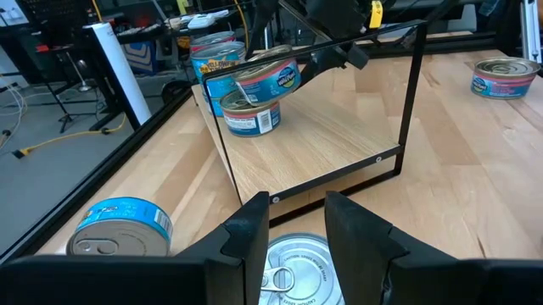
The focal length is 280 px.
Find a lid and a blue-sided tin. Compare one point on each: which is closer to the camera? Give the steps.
Lid: pixel (299, 251), depth: about 27.4 cm
Blue-sided tin: pixel (251, 121), depth: about 36.9 cm
Compare the depths: 27.4 < 36.9
Answer: lid
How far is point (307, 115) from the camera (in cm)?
41.3
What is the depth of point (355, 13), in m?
0.270
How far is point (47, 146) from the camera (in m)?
2.542
